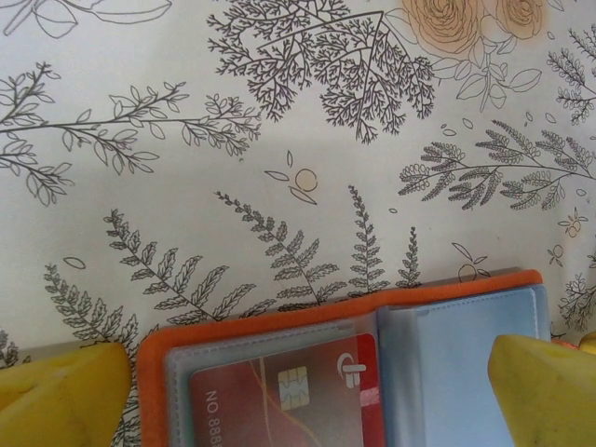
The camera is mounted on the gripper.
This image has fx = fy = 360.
I'm teleoperating. How do I nudge the gripper in its own frame to get to the red credit card near 280,401? Looks like 0.7 cm left, 1.3 cm down and 0.3 cm back.
Would the gripper still be short of the card holder near 326,318 after advancing 4 cm in the direction it points? Write 1 for yes and 0 for no. 0
For the card holder near 326,318, what's the left/right correction for the gripper? About 0.6 cm right.
